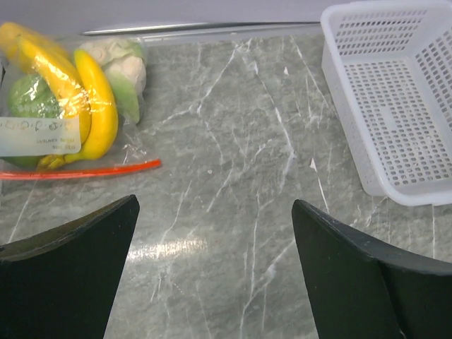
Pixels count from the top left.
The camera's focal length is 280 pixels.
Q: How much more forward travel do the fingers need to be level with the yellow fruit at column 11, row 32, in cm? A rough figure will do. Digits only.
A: 31
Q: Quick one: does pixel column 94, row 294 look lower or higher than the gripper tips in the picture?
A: lower
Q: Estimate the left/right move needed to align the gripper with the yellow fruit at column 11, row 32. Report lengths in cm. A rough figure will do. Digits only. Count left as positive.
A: +30
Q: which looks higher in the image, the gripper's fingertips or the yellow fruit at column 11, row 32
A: the yellow fruit at column 11, row 32
